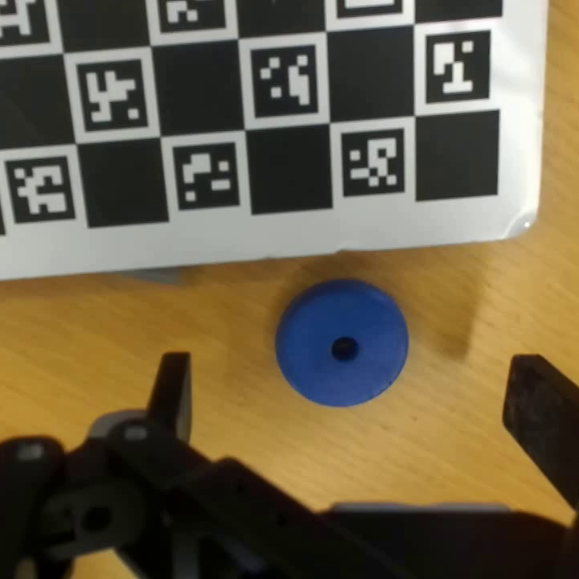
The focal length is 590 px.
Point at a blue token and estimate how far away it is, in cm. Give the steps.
Position in the image: (342, 332)
Opposite edges: (279, 363), (404, 322)
Span in pixels = √((404 − 279)² + (363 − 322)²) = 132 px
Physical span ≈ 3.7 cm
Depth = focal length × physical span / span in pixels = 590 × 3.7 / 132 = 16.5 cm
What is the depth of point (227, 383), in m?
0.181
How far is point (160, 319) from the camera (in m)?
0.174
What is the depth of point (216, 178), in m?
0.141
